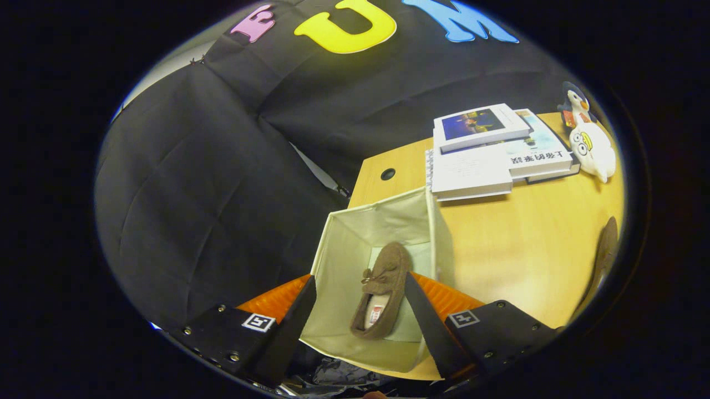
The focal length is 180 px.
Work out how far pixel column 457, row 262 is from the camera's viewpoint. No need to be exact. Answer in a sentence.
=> From the lens, pixel column 457, row 262 is about 29 cm away.
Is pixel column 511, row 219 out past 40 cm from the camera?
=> nope
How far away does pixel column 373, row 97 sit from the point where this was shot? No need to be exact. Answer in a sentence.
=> As far as I can tell, pixel column 373, row 97 is 56 cm from the camera.
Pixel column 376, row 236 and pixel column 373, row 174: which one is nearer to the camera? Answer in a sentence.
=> Of pixel column 376, row 236 and pixel column 373, row 174, the camera is closer to pixel column 376, row 236.
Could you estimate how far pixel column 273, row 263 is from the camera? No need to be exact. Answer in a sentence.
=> In camera coordinates, pixel column 273, row 263 has a depth of 70 cm.
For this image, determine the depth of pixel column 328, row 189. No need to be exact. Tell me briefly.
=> Pixel column 328, row 189 is at a depth of 102 cm.
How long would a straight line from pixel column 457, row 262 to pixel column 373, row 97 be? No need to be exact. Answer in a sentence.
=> Measured point to point, pixel column 457, row 262 and pixel column 373, row 97 are 66 cm apart.
